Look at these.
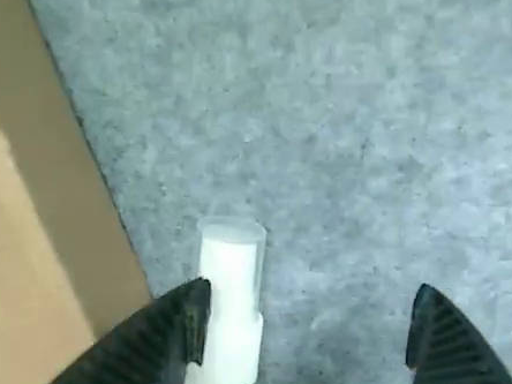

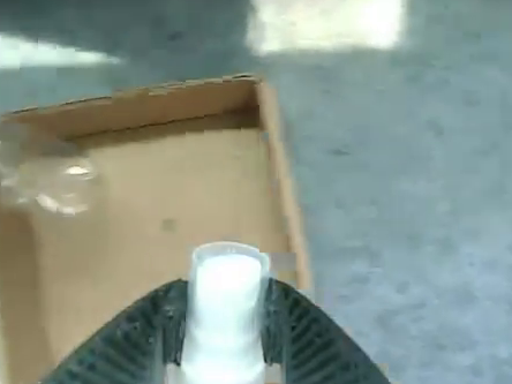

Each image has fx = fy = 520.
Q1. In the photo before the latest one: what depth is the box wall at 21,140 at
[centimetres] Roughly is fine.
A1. 10 cm

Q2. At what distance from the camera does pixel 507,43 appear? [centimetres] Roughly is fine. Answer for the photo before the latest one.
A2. 12 cm

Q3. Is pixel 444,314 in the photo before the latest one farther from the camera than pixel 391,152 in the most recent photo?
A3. No

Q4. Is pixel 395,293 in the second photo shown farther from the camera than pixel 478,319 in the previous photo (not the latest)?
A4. Yes

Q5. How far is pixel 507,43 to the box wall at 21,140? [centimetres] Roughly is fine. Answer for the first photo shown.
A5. 11 cm

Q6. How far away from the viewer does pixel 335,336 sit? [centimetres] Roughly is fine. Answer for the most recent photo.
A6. 10 cm

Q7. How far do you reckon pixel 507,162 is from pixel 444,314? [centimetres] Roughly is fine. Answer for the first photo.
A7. 4 cm

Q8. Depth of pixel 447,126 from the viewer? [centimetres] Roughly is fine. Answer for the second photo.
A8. 27 cm

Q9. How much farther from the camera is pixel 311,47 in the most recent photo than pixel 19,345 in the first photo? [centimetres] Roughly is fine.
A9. 13 cm

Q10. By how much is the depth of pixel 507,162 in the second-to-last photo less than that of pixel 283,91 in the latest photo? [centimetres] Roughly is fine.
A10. 15 cm

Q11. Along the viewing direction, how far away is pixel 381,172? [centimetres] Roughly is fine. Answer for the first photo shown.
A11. 13 cm

